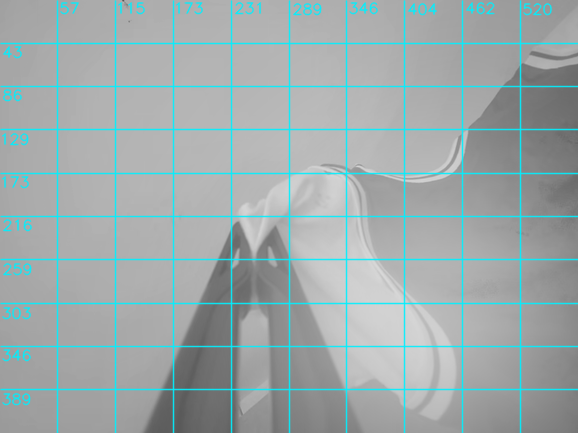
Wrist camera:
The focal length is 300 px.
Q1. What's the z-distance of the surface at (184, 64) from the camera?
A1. 0.323 m

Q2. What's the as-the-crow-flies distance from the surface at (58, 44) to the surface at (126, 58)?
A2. 0.064 m

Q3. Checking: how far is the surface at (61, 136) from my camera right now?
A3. 0.294 m

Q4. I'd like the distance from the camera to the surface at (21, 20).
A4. 0.247 m

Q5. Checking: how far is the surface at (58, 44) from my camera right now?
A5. 0.266 m

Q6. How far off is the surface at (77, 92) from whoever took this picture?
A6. 0.287 m

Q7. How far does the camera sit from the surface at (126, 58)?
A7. 0.295 m

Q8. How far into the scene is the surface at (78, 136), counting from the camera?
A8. 0.301 m

